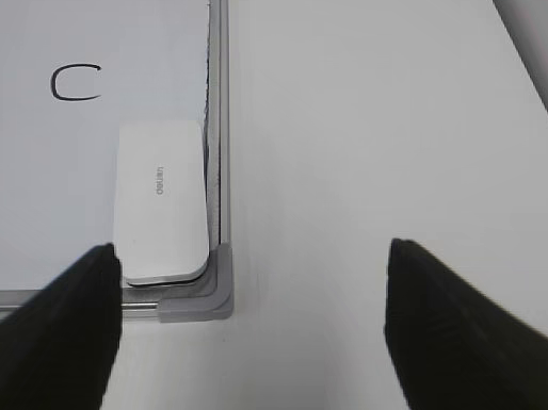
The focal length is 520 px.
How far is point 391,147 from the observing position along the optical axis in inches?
16.86

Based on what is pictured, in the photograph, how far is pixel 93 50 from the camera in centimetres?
46.1

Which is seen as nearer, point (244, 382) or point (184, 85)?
point (244, 382)

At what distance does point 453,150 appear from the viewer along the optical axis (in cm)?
43.1

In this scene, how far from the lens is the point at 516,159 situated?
1.410 ft

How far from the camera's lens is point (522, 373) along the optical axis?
0.243 feet

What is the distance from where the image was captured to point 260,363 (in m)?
0.327

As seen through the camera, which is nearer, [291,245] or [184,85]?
[291,245]

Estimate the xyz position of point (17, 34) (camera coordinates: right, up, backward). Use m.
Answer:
(-0.235, 0.156, -0.467)

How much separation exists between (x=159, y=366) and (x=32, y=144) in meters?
0.202

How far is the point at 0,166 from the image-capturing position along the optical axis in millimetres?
386

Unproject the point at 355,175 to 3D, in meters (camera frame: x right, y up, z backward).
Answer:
(0.064, 0.023, -0.410)

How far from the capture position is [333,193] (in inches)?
15.73

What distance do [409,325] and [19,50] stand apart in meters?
0.458

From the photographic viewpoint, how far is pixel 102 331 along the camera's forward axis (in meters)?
0.106

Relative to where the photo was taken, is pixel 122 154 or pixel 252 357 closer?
pixel 252 357

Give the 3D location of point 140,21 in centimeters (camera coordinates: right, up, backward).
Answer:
(-12.8, 17.5, -48.7)

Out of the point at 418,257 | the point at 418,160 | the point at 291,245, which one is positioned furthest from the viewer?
the point at 418,160

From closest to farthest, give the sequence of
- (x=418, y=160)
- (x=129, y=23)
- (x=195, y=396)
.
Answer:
1. (x=195, y=396)
2. (x=418, y=160)
3. (x=129, y=23)

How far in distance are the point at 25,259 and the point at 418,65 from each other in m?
0.369

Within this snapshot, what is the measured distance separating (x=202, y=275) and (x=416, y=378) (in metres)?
0.243

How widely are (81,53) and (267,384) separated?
325 mm

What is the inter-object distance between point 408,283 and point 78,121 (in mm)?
367
